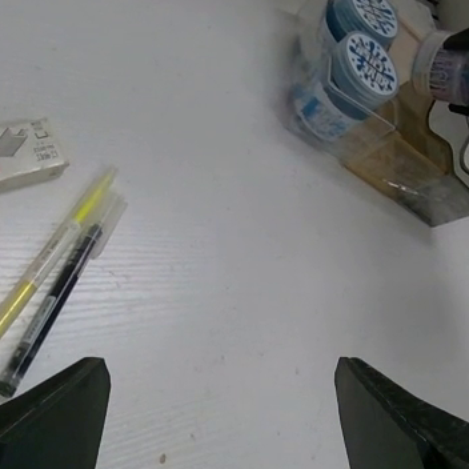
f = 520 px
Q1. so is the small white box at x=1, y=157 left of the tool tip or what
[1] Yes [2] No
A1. 1

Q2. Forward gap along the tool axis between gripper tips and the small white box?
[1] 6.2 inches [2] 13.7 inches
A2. 1

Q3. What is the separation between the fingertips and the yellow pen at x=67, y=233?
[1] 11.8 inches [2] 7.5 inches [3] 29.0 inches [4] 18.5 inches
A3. 2

